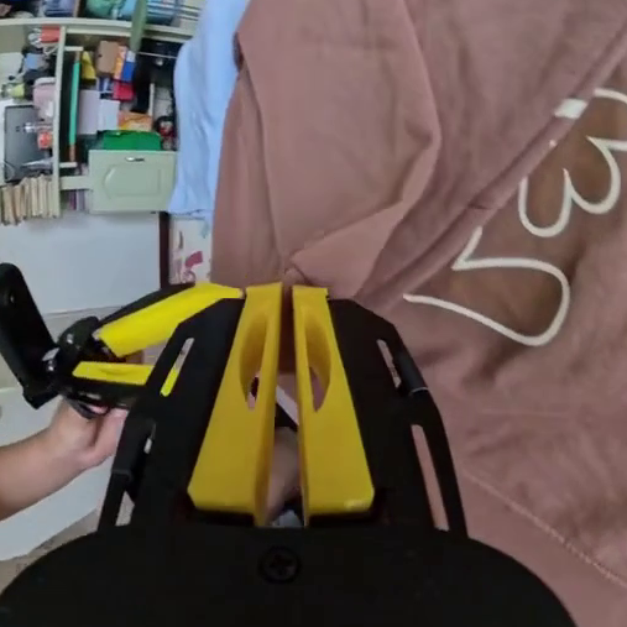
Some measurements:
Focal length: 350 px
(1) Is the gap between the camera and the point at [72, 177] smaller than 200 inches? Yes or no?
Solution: yes
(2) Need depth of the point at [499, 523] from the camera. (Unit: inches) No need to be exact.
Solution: 10
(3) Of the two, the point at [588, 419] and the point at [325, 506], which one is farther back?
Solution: point at [588, 419]
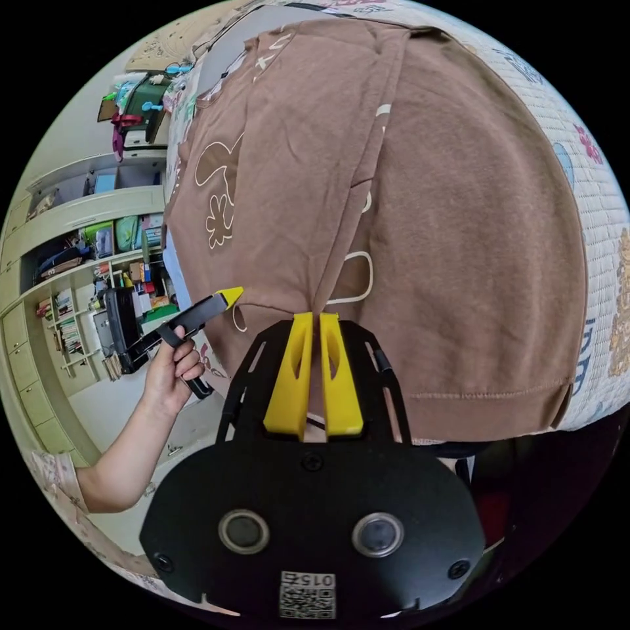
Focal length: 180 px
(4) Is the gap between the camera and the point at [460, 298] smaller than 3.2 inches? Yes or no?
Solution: no
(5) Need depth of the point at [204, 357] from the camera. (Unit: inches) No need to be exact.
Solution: 32
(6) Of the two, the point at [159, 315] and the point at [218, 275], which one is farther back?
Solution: point at [159, 315]
